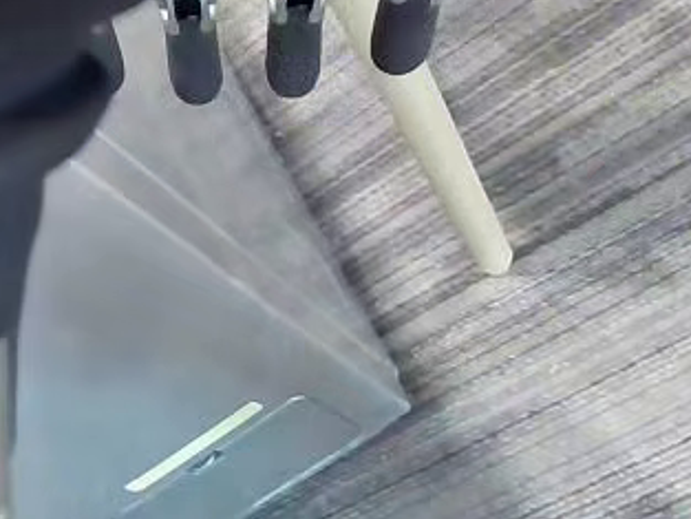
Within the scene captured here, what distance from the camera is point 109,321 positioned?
275 mm

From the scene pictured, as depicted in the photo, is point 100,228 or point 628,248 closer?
point 100,228

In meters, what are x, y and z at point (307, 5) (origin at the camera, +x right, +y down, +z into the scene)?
(-0.008, -0.060, 0.164)

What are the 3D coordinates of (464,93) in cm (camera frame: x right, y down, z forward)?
(9.7, -13.9, 61.4)

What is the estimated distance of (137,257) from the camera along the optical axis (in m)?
0.255

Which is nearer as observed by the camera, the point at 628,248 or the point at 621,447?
the point at 621,447

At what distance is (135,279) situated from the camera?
0.263m

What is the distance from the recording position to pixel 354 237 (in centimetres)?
59.3

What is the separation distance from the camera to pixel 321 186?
0.631 meters

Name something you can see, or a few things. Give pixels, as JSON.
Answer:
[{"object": "metal wedge-shaped plate", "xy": [188, 314]}, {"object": "pale wooden leg", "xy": [447, 164]}]

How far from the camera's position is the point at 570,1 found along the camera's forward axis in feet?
2.016

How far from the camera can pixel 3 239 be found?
6.4cm

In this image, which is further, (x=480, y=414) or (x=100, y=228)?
(x=480, y=414)

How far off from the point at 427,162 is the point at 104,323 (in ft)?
0.670

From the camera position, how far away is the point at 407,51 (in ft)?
0.580

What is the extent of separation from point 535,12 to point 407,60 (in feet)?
1.609

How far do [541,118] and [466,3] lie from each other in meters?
0.153

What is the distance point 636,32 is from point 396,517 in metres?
0.394
